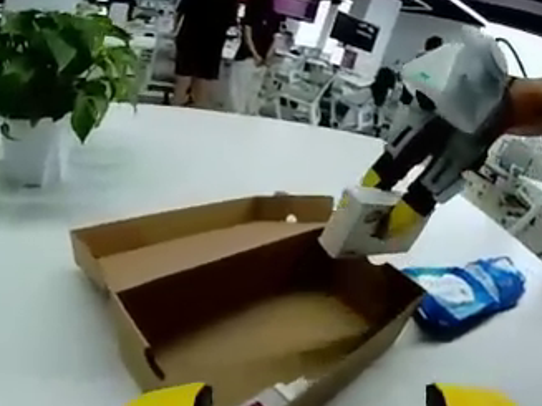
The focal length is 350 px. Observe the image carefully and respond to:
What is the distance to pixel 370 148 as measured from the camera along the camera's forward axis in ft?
4.037

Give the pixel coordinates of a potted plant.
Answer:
(37, 90)

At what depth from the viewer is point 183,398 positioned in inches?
3.64

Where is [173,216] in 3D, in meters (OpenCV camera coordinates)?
(-0.132, 0.016, 0.459)

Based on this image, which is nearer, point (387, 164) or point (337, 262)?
point (387, 164)

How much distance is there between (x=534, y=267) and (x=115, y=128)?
1.138 m

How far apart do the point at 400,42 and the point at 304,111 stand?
446.2 centimetres

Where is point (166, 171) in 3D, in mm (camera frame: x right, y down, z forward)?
(-209, -65, 678)

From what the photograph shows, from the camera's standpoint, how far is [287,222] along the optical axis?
490 millimetres

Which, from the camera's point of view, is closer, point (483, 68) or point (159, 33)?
point (483, 68)

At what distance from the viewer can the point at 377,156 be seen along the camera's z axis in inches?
45.33

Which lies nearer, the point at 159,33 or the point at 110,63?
the point at 110,63

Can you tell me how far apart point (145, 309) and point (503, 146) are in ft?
16.420

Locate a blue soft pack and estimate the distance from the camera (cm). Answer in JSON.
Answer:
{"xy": [468, 292], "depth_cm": 47.1}

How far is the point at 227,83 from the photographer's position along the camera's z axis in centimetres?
296.4

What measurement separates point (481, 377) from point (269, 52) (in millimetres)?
2976

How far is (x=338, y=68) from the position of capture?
3.895 meters

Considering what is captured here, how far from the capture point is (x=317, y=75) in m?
4.323

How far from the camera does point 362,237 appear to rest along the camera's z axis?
0.302 m
